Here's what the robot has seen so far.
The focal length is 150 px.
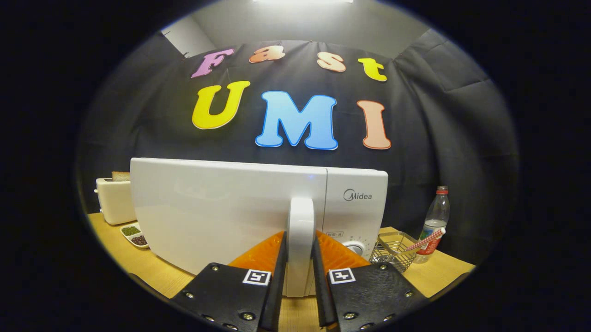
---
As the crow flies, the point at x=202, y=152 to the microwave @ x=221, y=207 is 59.1cm.
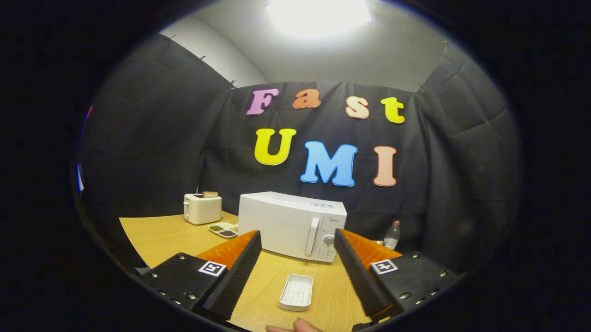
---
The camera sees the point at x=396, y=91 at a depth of 92.9cm.
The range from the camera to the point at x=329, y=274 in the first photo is 6.2cm.
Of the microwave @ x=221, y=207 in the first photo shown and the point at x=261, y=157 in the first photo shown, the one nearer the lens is the microwave @ x=221, y=207 in the first photo shown.
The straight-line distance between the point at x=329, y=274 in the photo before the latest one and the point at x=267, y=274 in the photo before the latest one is 3.3cm.
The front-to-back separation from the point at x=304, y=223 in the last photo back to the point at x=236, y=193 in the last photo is 55.6cm.
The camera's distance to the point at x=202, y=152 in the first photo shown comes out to 57.1cm.
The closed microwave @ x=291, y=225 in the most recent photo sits 49.0cm from the camera.
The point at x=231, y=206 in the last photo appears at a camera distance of 102.4cm.
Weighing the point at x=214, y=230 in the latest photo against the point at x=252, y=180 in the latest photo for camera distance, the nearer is the point at x=214, y=230 in the latest photo.
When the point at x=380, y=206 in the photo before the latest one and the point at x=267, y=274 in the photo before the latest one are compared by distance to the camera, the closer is the point at x=267, y=274 in the photo before the latest one.
